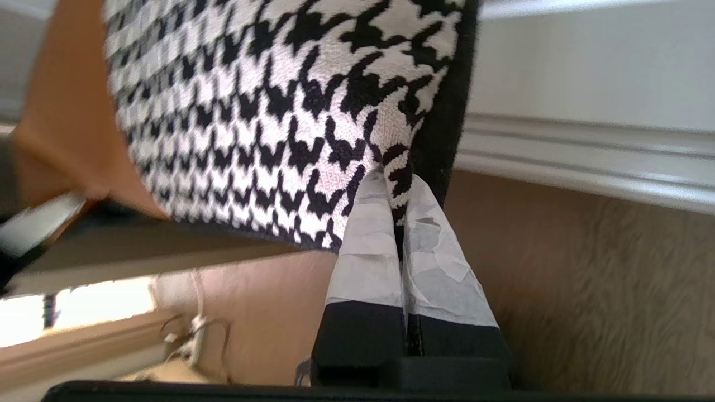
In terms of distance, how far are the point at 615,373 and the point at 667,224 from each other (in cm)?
26.7

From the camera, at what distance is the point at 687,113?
0.457m

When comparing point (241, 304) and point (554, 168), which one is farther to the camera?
point (241, 304)

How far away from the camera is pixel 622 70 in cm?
49.8

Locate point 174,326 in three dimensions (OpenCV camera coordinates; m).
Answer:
(-0.899, 0.592, 1.736)

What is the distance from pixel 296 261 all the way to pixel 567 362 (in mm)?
752

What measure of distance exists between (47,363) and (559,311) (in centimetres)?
180.5

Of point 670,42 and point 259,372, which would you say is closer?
point 670,42

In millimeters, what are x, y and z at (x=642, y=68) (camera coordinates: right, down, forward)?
(380, -183, 483)

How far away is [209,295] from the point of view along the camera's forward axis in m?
1.544

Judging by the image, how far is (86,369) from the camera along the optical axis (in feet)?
4.845

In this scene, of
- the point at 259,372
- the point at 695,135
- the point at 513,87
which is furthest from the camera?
the point at 259,372

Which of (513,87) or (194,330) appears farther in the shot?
(194,330)

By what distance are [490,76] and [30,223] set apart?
2.083ft

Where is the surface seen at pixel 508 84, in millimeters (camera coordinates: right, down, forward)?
(245, -200, 598)

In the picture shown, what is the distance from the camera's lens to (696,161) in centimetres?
45.3

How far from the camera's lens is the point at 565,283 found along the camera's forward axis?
639 mm

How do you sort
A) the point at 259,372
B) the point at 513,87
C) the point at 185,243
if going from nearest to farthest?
the point at 513,87
the point at 185,243
the point at 259,372

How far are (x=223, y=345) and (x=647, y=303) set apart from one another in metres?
1.472

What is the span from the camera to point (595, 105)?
0.520 meters

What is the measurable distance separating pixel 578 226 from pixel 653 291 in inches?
5.48

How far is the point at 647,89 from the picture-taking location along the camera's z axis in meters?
0.481

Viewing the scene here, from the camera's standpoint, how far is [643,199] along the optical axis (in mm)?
490
